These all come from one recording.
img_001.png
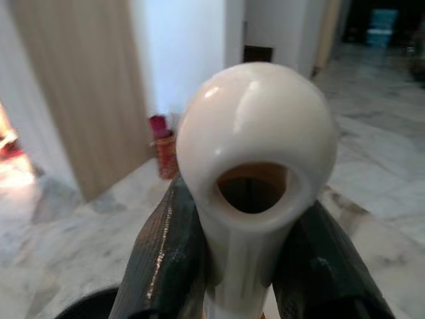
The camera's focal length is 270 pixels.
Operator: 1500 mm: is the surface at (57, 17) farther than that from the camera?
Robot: No
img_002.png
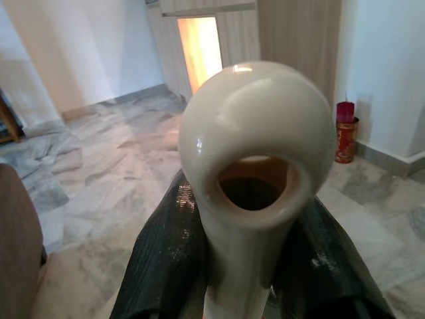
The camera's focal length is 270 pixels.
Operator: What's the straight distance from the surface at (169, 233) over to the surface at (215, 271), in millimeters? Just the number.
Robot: 18
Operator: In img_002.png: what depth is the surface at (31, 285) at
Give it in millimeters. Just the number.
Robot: 846
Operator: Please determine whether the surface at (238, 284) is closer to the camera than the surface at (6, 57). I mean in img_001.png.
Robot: Yes
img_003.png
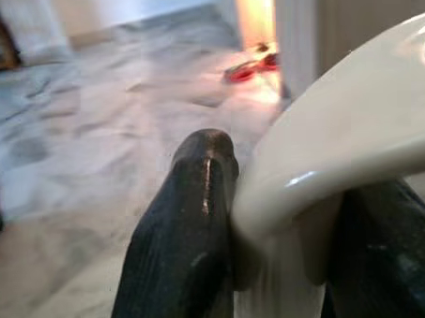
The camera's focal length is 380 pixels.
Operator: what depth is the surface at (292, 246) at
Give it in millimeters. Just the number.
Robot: 66
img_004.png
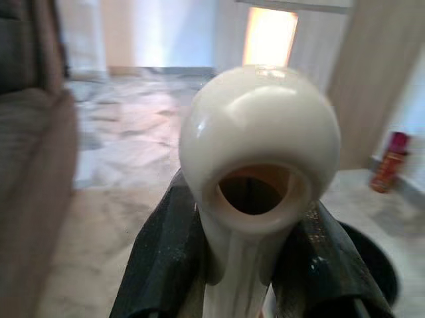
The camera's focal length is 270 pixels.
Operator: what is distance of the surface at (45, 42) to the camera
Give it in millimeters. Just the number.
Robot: 810
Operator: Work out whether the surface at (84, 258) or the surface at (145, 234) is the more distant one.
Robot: surface at (84, 258)
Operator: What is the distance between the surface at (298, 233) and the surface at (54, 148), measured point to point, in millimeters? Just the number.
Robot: 853
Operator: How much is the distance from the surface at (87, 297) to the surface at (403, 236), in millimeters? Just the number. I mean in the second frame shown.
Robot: 1137
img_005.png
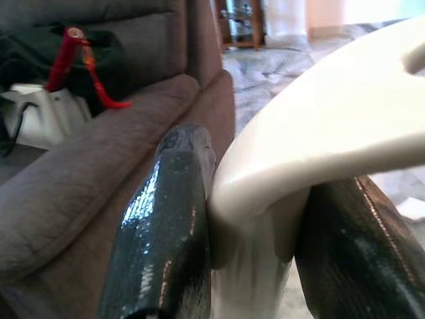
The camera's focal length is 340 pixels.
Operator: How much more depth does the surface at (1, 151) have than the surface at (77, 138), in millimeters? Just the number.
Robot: 167
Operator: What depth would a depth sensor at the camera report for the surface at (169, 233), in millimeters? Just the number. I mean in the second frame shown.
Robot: 60
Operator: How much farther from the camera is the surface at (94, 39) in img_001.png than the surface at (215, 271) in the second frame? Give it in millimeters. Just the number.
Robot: 910
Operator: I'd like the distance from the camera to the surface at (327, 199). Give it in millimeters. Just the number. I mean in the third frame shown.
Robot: 65
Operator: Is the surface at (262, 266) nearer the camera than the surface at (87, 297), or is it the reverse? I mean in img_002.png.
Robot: surface at (262, 266)
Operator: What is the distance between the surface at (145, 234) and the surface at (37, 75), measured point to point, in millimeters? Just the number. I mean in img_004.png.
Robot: 929
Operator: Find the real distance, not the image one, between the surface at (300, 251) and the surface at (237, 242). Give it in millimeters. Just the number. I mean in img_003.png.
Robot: 11
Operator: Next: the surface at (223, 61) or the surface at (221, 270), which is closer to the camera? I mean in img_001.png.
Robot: surface at (221, 270)
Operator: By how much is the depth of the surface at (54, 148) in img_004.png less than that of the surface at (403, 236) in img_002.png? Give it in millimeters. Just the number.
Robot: 195
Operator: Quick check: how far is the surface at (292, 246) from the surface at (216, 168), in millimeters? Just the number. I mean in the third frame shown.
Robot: 20
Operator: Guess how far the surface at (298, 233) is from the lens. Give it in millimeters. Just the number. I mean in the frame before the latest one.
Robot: 64
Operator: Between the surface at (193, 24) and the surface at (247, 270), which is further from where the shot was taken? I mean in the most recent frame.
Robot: surface at (193, 24)
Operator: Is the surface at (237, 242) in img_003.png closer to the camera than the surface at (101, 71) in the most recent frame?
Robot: Yes
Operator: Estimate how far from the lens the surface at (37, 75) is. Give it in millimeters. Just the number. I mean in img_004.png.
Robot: 793
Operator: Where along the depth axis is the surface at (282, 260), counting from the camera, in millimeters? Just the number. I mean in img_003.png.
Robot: 68
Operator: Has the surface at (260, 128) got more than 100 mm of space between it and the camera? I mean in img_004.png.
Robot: No
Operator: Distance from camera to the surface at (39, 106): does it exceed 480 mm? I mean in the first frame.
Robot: Yes
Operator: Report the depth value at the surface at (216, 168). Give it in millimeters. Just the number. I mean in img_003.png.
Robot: 73
